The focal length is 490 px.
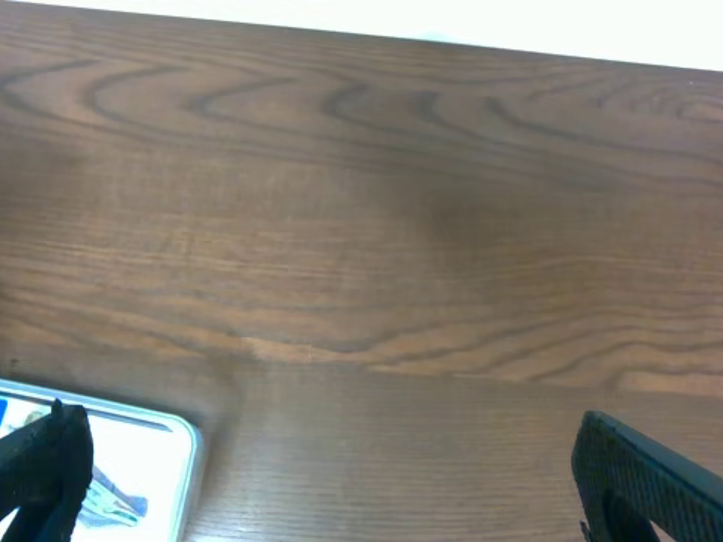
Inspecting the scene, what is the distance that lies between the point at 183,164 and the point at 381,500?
0.350 m

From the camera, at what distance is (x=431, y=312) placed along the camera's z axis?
44.6 centimetres

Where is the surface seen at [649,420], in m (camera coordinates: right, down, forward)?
(0.251, 0.131, 0.440)

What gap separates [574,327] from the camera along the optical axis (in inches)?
17.95

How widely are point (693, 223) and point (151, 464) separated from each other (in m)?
0.540

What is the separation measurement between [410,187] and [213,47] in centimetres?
25.3

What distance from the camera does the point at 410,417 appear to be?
420 mm

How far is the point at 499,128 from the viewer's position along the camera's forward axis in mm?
504

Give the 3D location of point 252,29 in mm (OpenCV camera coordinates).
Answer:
(-116, -255, 507)

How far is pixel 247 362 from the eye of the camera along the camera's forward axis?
41.8 centimetres

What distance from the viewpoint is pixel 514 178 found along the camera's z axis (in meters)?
0.490

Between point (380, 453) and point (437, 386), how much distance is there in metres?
0.075

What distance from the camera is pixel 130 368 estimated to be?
40.6 centimetres

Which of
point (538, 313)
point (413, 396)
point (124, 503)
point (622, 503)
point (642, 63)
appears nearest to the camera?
point (622, 503)

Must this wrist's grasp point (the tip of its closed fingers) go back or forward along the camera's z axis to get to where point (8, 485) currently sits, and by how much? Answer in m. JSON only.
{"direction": "back", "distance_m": 0.026}

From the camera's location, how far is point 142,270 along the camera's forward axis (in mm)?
429

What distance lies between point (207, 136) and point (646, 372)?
464 millimetres

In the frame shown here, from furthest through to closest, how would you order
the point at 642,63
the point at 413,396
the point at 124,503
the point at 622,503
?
the point at 642,63, the point at 413,396, the point at 124,503, the point at 622,503

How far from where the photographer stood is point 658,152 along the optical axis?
1.689ft

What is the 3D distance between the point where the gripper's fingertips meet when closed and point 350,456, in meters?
0.334

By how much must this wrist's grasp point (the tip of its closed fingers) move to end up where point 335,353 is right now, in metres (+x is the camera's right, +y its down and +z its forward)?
(-0.018, 0.037, 0.333)

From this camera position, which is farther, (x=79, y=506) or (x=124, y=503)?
(x=124, y=503)

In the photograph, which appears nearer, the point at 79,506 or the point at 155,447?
the point at 79,506

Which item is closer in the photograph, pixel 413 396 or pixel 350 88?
pixel 413 396

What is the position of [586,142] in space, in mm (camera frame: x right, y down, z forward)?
(228, -131, 509)

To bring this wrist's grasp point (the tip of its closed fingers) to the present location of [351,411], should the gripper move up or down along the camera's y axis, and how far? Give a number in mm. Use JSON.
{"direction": "down", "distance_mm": 85}

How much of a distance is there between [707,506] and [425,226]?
1.340ft
